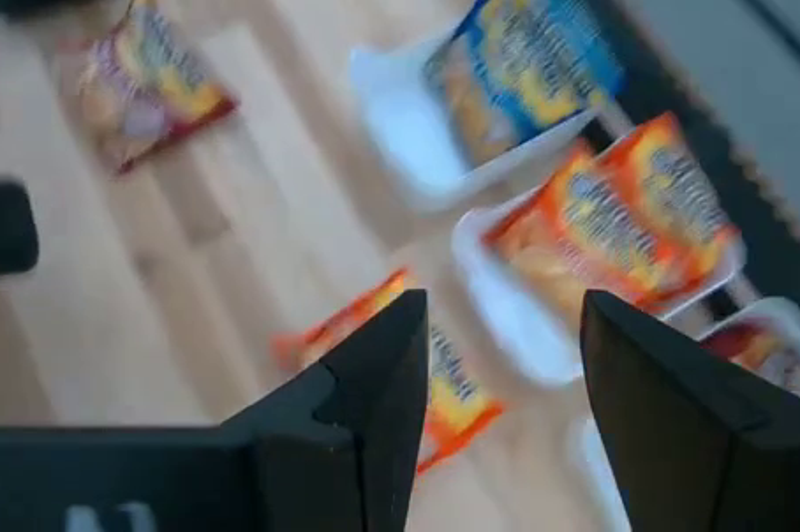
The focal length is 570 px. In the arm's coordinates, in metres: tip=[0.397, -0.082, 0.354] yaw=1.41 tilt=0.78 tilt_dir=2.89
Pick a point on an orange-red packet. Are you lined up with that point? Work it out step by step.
Orange-red packet: at (573, 240)
Spot straight below the gripper: (426, 431)
Error right in the image ≈ 0.106 m
Error up in the image ≈ 0.136 m
Image right, in the arm's axes = (cos(yaw), sin(yaw)) = (cos(1.41), sin(1.41)) = (0.160, 0.987)
Image up, in the arm's axes = (-sin(yaw), cos(yaw)) = (-0.987, 0.160)
Move = error right × image right + error up × image up = 0.106 × (0.160, 0.987) + 0.136 × (-0.987, 0.160) = (-0.117, 0.126) m
Goal = tip + move = (0.397, -0.082) + (-0.117, 0.126) = (0.280, 0.044) m
Distance to move = √((-0.117)² + 0.126²) = 0.172 m
Lined up (within 0.02 m)? 0.172 ≥ 0.02, so no
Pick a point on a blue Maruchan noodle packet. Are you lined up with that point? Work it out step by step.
Blue Maruchan noodle packet: at (522, 71)
Spot straight below the gripper: (426, 431)
Error right in the image ≈ 0.066 m
Error up in the image ≈ 0.271 m
Image right, in the arm's axes = (cos(yaw), sin(yaw)) = (cos(1.41), sin(1.41)) = (0.160, 0.987)
Image up, in the arm's axes = (-sin(yaw), cos(yaw)) = (-0.987, 0.160)
Move = error right × image right + error up × image up = 0.066 × (0.160, 0.987) + 0.271 × (-0.987, 0.160) = (-0.257, 0.109) m
Goal = tip + move = (0.397, -0.082) + (-0.257, 0.109) = (0.140, 0.027) m
Distance to move = √((-0.257)² + 0.109²) = 0.279 m
Lined up (within 0.02 m)? 0.279 ≥ 0.02, so no
